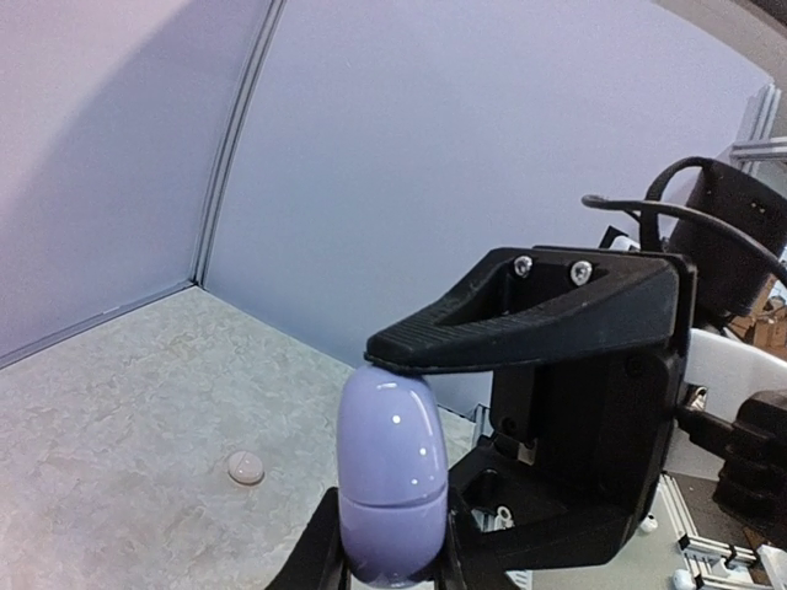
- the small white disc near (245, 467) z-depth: 495 mm
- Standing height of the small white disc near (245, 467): 20 mm
